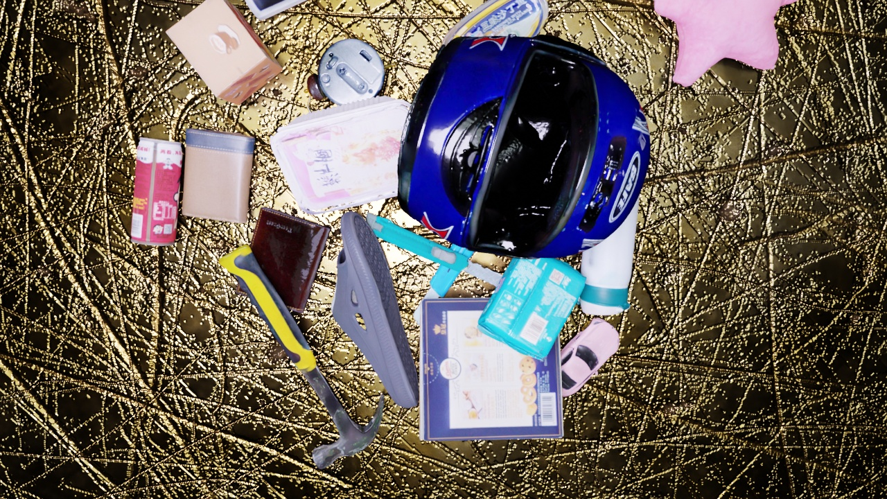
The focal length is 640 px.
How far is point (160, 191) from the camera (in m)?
0.79
